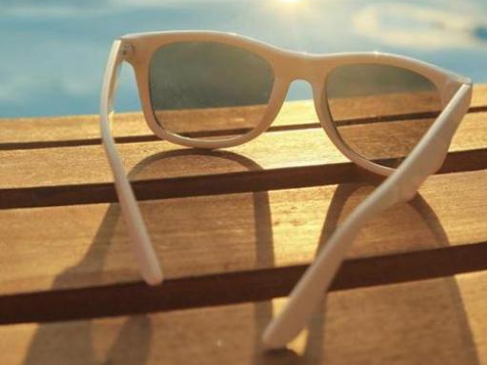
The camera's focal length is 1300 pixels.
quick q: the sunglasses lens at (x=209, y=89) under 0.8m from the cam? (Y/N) Y.
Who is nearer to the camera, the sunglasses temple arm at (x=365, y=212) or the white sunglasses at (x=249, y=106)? sunglasses temple arm
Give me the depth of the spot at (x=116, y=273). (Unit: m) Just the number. 0.449
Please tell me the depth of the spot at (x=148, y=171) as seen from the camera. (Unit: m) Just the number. 0.528
